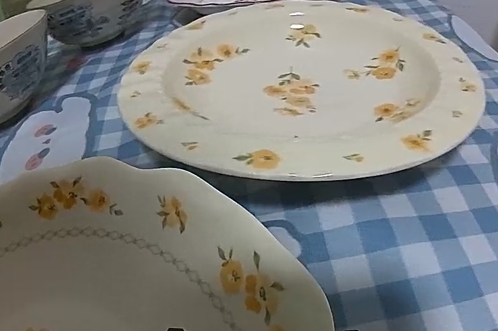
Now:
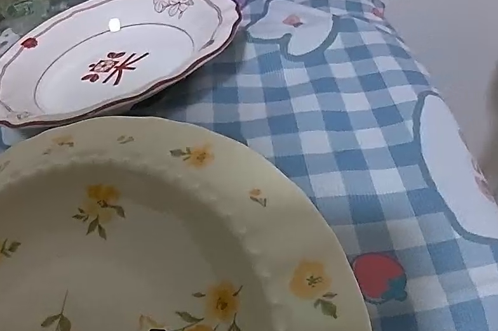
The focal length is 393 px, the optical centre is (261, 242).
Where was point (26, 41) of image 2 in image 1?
out of view
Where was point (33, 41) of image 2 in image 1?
out of view
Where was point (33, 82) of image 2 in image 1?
hidden
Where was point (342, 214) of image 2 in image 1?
hidden
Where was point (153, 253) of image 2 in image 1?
[344, 44]
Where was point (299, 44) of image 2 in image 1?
out of view
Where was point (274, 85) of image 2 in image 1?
hidden
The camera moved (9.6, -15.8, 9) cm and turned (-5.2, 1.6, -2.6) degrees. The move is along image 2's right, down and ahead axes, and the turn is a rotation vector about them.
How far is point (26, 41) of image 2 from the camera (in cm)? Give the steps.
Match in image 1: out of view, so can't triangulate
Depth ≈ 22.7 cm
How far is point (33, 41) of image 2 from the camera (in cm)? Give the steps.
Match in image 1: out of view, so can't triangulate
Depth ≈ 23.0 cm
